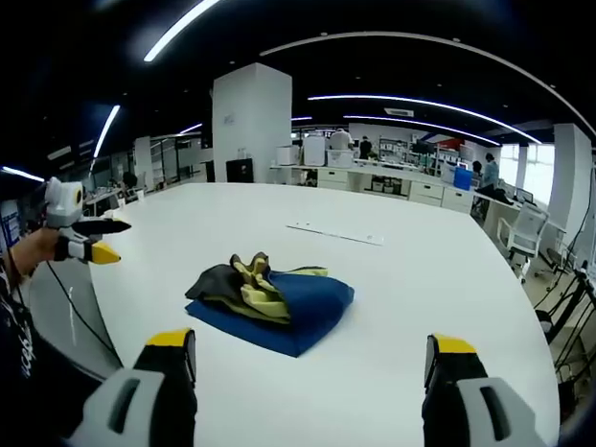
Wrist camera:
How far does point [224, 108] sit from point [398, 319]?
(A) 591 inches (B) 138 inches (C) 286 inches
B
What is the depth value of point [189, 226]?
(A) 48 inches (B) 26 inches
B
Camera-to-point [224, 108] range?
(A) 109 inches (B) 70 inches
A
